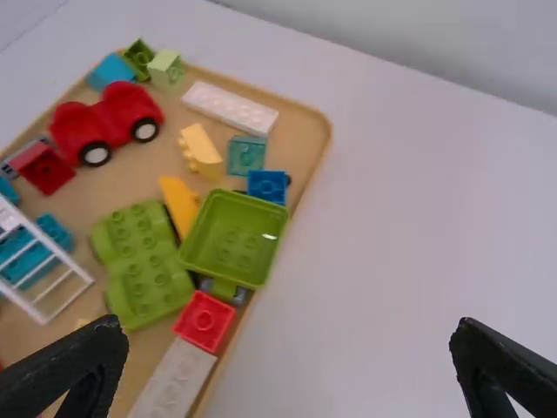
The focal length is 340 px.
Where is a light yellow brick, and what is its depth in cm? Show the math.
Pixel: (201, 152)
Edges: (183, 128), (217, 181)
Size in pixels = sqrt((217 - 183)**2 + (181 - 128)**2) = 63 px
True size ~ 5.5 cm
Distance = focal length * true size / size in pixels = 340 * 5.5 / 63 = 29.7 cm
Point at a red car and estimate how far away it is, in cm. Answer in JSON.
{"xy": [106, 123], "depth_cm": 31.5}
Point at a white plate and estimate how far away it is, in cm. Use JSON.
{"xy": [231, 108], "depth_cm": 34.6}
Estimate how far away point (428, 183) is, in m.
0.325
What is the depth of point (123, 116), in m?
0.316
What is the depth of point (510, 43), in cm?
36.5
